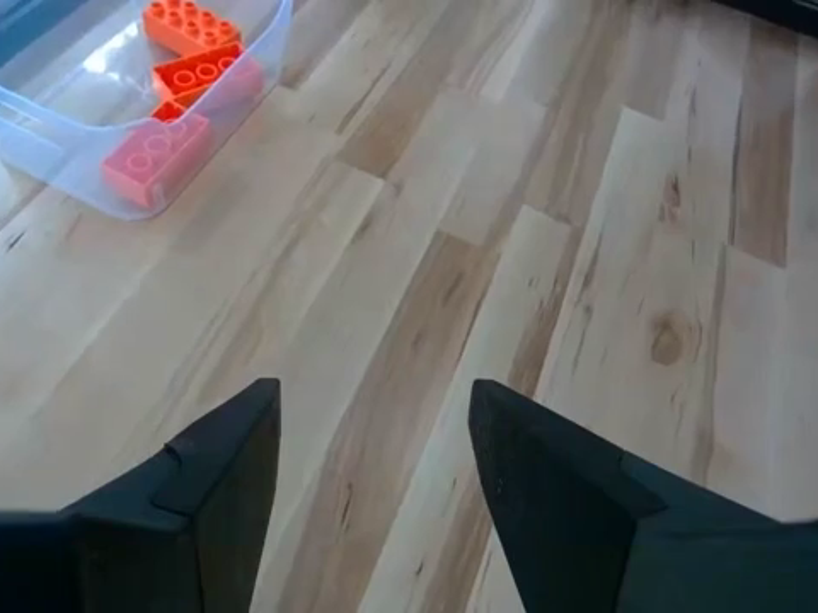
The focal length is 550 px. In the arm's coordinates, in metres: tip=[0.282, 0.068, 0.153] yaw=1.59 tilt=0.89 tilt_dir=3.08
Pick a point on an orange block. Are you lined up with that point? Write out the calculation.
Orange block: pixel (157, 159)
Spot straight below the gripper: (321, 539)
Gap right in the image ≈ -0.093 m
Gap up in the image ≈ 0.178 m
Image right, in the arm's axes = (cos(yaw), sin(yaw)) = (cos(1.59), sin(1.59)) = (-0.019, 1.000)
Image up, in the arm's axes = (-sin(yaw), cos(yaw)) = (-1.000, -0.019)
Move = gap right × image right + gap up × image up = -0.093 × (-0.019, 1.000) + 0.178 × (-1.000, -0.019) = (-0.176, -0.096) m
Target = tip + move = (0.282, 0.068) + (-0.176, -0.096) = (0.106, -0.028) m
Length of the move = √((-0.176)² + (-0.096)²) = 0.200 m
Lined up (within 0.02 m)? 0.200 ≥ 0.02, so no
